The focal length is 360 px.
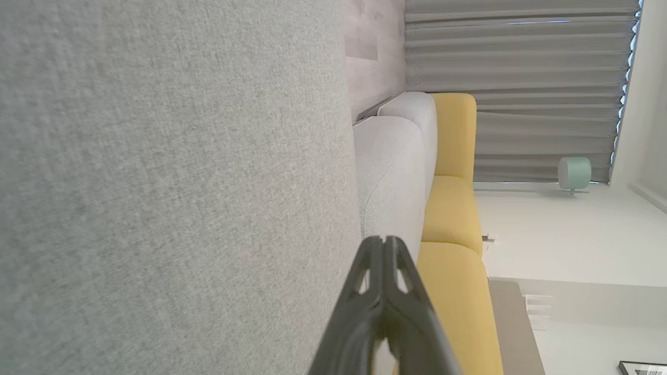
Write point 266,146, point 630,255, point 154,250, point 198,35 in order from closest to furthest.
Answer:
1. point 154,250
2. point 198,35
3. point 266,146
4. point 630,255

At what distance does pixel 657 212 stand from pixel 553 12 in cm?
195.1

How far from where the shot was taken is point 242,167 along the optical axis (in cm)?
18.7

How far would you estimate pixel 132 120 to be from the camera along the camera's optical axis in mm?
132

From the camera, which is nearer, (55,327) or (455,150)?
(55,327)

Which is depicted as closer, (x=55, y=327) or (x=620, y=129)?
(x=55, y=327)

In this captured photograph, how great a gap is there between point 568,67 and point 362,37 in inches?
92.78

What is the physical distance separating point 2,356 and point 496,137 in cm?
383.6

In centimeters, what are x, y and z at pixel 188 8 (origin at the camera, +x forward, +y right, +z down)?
(15.6, -5.8, -7.2)

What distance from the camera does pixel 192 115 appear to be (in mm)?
156

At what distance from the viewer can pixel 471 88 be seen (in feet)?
11.212

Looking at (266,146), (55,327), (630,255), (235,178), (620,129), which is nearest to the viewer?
(55,327)

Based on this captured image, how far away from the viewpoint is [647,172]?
9.927 ft

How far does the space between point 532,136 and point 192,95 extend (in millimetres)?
3832

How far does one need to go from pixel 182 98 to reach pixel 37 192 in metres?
0.063

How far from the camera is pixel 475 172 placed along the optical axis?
364.0 cm

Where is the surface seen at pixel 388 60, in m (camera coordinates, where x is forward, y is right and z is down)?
(2.620, 0.400, -0.914)

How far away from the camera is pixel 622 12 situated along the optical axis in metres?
2.862

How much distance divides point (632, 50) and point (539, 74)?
0.790 metres

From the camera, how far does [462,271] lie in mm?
1462

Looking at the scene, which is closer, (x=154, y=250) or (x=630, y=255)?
(x=154, y=250)

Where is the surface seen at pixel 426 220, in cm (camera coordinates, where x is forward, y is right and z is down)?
(195.2, 52.0, 18.3)

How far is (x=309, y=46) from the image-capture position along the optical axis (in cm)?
27.2
